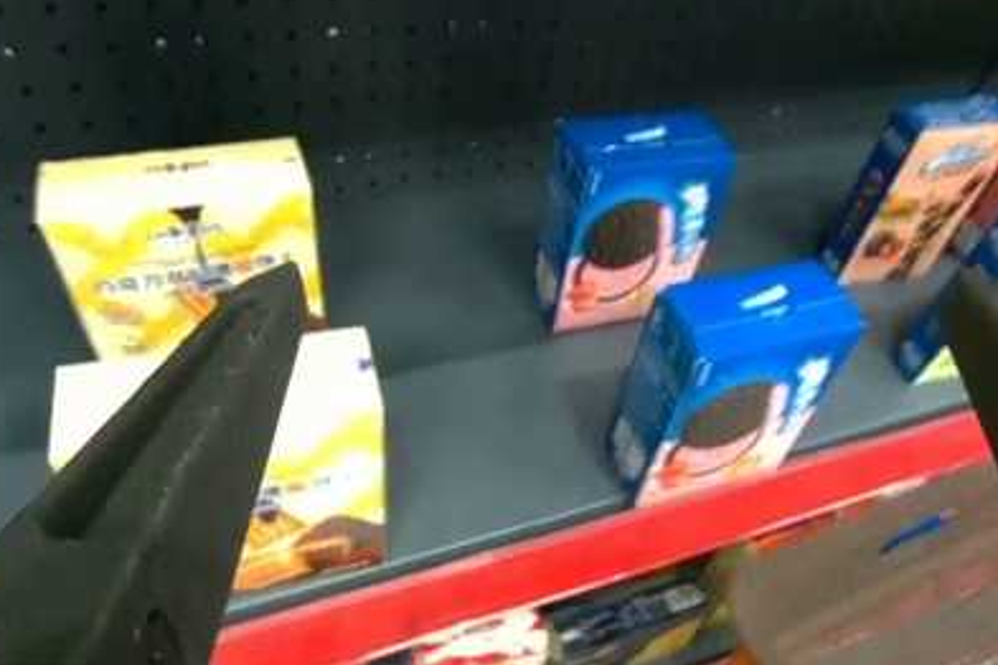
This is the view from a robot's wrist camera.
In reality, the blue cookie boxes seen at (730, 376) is 14.1 cm wide.
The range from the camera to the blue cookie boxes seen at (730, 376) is 41.6 cm.
